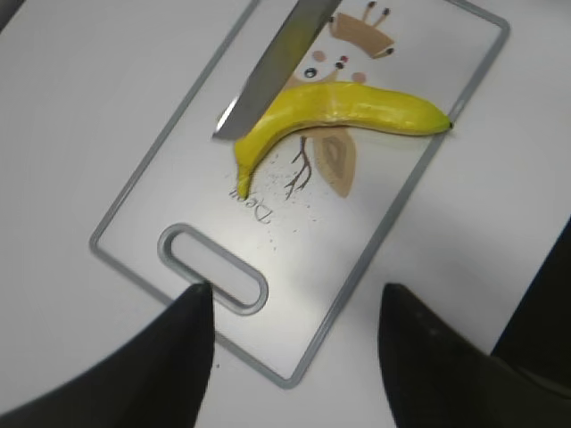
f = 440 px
depth reading for point [305, 146] (millimetres) = 388
depth reading for point [426, 279] (millimetres) = 367
depth reading for point [86, 218] (millimetres) = 410
